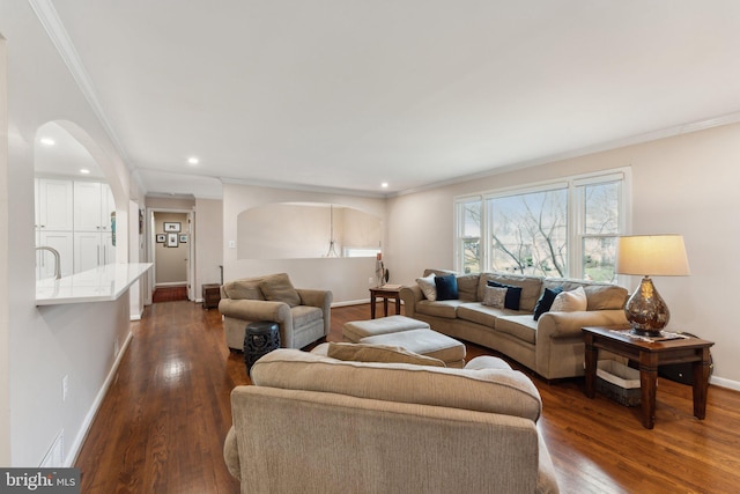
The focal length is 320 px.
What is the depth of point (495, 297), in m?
3.959
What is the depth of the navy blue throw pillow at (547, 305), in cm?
327.5
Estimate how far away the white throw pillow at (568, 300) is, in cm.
300.0
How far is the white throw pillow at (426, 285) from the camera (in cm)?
444.1
